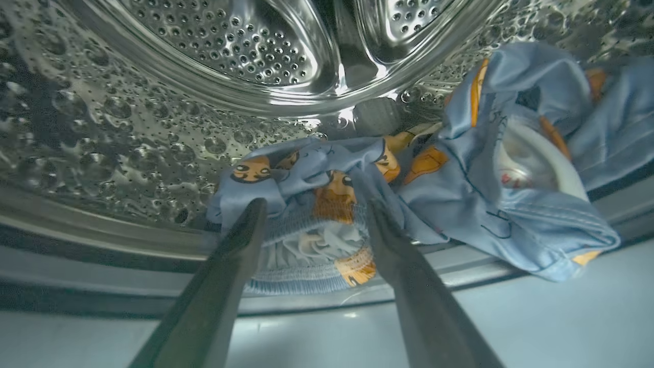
What's the camera's distance to the bear-print clothes near (460, 193)? Roughly is fine. 6 inches
is the spot at pixel (358, 299) nearer to camera compared to the spot at pixel (120, 285)
(Y/N) N
Are the camera and the spot at pixel (145, 271) separated by more than 4 inches? (Y/N) Y
Estimate how far from the lens the spot at pixel (129, 339) is. Roughly is fine. 5 inches
the depth at the spot at pixel (493, 293)? Roughly is fine. 5 inches
Please tell me the depth of the spot at pixel (342, 314) as seen from the camera. Roughly is fine. 6 inches
